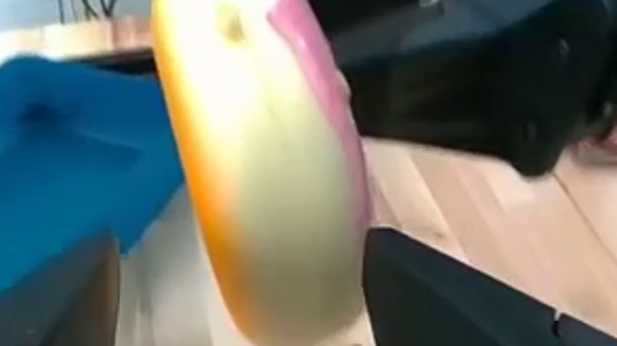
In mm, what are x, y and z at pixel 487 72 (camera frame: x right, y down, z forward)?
(40, -23, 165)

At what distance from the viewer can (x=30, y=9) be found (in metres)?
2.46

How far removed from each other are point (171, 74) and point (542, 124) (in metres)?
0.10

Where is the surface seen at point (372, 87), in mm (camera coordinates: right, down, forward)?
(13, -19, 154)

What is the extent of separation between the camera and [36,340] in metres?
0.07

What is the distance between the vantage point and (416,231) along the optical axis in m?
0.49

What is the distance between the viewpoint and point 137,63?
64.1cm

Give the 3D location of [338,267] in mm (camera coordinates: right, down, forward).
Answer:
(4, 15, 114)

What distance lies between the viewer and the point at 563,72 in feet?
0.52

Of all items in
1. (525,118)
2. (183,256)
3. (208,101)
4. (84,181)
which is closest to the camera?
(208,101)

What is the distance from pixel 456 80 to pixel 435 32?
0.01 metres

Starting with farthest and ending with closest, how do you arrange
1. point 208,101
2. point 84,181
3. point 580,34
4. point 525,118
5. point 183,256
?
point 84,181 > point 183,256 > point 525,118 > point 580,34 > point 208,101

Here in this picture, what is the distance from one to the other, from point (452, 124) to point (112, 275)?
0.10 meters

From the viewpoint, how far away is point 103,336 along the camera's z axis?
0.09 metres

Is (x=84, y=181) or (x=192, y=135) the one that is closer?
(x=192, y=135)

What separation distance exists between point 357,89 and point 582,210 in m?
0.41

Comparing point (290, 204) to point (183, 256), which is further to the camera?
point (183, 256)

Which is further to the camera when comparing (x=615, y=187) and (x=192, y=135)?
(x=615, y=187)

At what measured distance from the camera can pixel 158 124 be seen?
1.736 ft

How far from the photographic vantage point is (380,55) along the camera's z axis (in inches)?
5.93

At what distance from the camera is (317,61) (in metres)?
0.11

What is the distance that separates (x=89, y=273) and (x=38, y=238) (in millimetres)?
435

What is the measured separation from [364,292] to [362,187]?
0.02 meters
